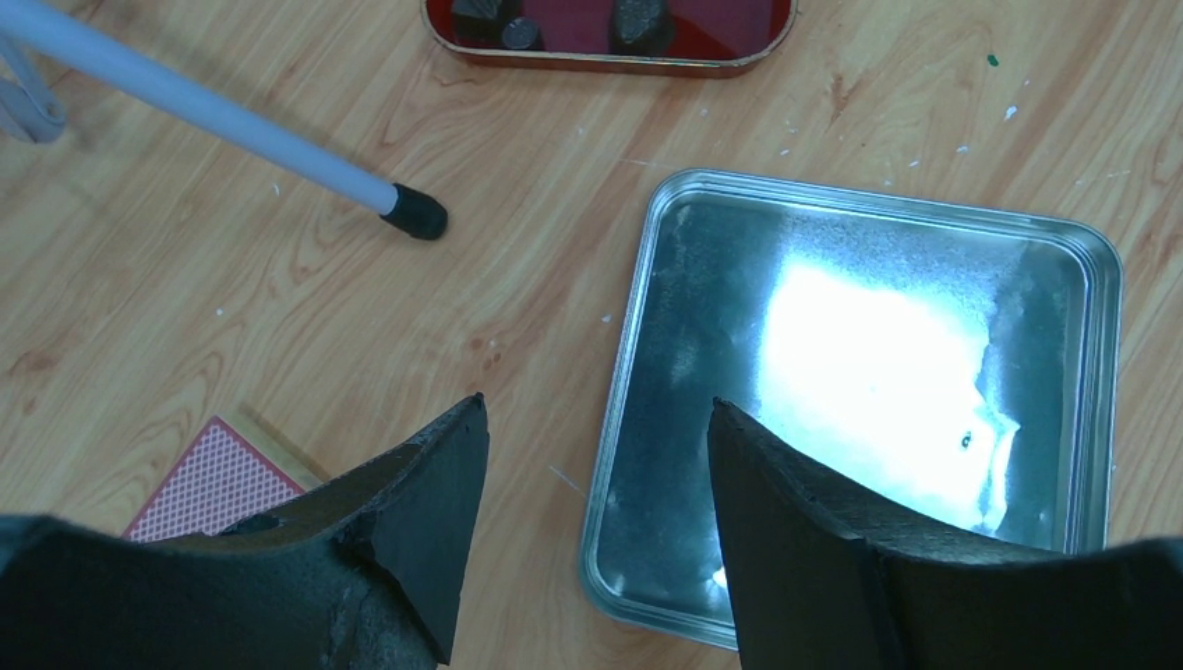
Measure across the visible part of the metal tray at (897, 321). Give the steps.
Real size ≈ 19.0 cm
Edges: (612, 393), (1109, 463)
Size in pixels = √((1109 - 612)² + (463 - 393)²) = 502 px
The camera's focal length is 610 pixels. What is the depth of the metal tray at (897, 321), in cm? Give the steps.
Depth = focal length × real size / size in pixels = 610 × 19.0 / 502 = 23.1 cm
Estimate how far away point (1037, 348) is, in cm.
23.7
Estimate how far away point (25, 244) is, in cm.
30.0
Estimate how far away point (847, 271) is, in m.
0.251
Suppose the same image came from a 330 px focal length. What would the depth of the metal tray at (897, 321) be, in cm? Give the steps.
Depth = focal length × real size / size in pixels = 330 × 19.0 / 502 = 12.5 cm
